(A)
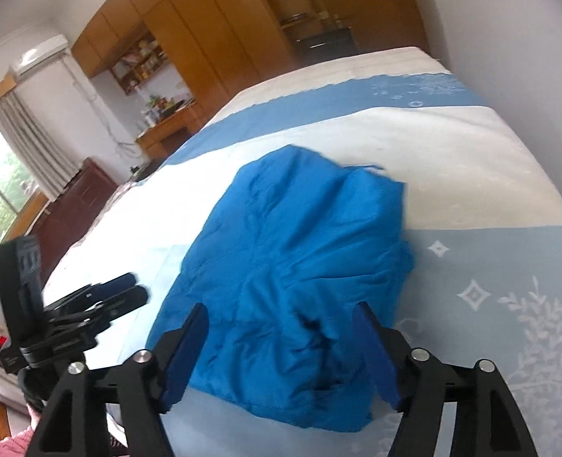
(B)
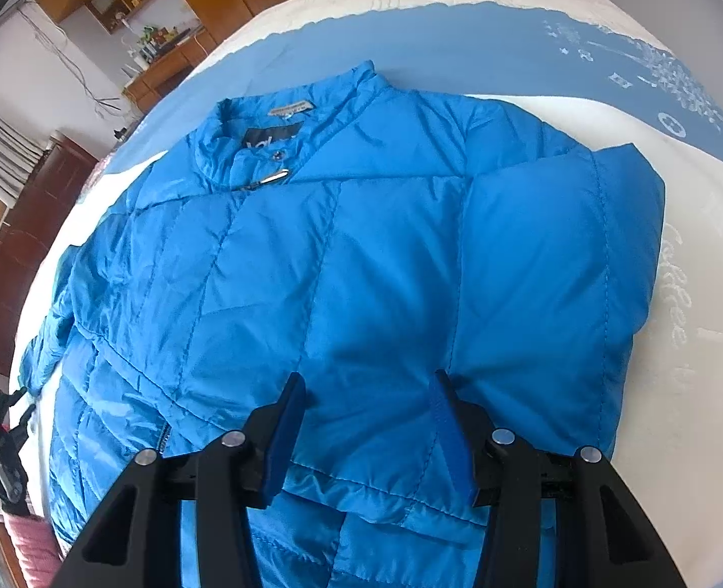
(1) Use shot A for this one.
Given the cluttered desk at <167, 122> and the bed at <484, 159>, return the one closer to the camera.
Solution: bed
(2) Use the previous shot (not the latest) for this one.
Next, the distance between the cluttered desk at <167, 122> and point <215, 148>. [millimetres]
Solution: 2255
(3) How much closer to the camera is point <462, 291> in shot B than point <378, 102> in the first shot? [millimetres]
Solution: 375
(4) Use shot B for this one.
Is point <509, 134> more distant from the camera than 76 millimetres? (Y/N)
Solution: Y
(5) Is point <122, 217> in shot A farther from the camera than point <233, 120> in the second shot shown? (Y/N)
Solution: Y
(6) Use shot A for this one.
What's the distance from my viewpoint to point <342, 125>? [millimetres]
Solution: 480
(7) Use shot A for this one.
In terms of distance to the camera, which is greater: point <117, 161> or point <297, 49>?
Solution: point <117, 161>
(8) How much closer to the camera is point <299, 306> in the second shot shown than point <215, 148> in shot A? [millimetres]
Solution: 552
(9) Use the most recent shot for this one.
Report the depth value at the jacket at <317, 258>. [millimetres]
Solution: 147
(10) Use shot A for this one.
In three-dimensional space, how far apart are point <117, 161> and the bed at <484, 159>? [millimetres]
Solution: 3180
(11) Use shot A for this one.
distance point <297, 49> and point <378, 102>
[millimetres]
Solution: 1772
